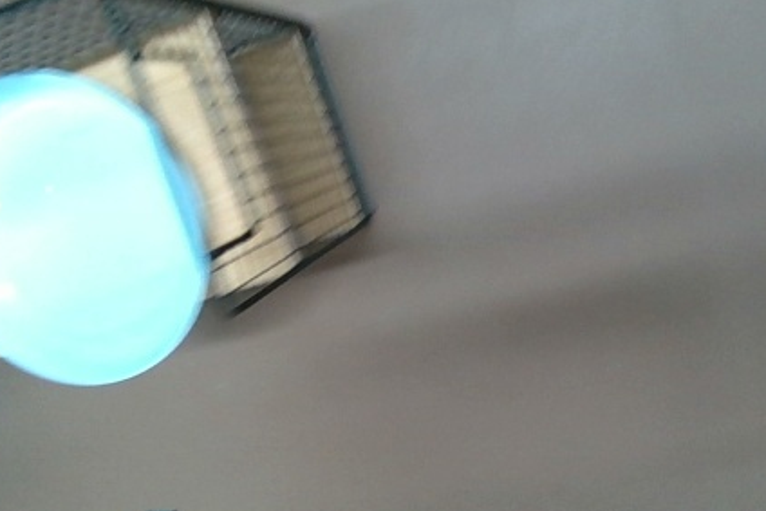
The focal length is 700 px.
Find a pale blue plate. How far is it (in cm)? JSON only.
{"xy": [64, 215], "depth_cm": 42.0}
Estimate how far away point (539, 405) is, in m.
0.578
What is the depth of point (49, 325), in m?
0.439
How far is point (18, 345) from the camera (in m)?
0.435
